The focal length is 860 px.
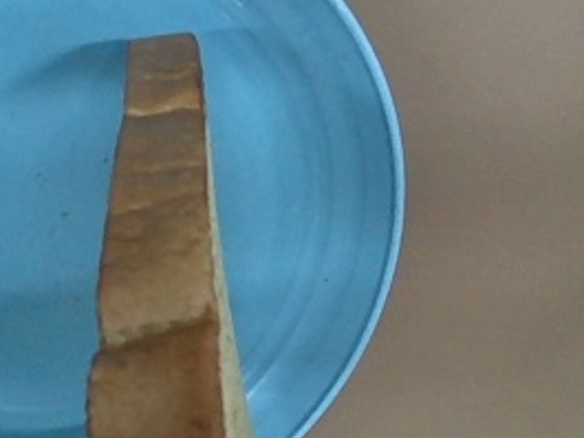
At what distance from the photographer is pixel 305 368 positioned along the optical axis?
0.280 m

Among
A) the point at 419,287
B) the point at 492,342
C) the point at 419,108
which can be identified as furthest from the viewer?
the point at 492,342

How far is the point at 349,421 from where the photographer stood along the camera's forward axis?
12.76 inches

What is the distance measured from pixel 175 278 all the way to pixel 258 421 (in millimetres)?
157

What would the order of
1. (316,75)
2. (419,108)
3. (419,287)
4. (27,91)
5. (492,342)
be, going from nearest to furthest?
(27,91)
(316,75)
(419,108)
(419,287)
(492,342)

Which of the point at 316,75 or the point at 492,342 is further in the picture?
the point at 492,342

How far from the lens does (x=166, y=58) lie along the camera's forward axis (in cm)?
19.6

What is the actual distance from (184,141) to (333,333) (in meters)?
0.133

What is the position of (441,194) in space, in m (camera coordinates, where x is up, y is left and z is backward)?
(0.009, -0.052, -0.304)

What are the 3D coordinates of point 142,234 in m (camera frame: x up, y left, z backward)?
(-0.002, 0.025, -0.138)

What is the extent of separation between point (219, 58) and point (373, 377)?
140 mm

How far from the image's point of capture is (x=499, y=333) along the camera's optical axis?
1.123 ft

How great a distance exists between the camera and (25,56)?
0.719 ft

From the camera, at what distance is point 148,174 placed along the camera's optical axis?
152mm

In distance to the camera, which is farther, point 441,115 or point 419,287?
point 419,287

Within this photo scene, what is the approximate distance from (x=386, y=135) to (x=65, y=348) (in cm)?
11.6

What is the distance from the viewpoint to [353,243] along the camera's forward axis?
0.274 metres

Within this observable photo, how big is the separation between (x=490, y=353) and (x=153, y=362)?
24.7cm

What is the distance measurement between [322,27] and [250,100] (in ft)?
0.101

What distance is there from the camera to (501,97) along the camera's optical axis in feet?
0.986

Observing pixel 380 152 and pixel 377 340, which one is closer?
pixel 380 152

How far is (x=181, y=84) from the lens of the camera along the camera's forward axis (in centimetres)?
18.3

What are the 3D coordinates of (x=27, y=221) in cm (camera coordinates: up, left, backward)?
(-0.1, 7.4, -23.4)
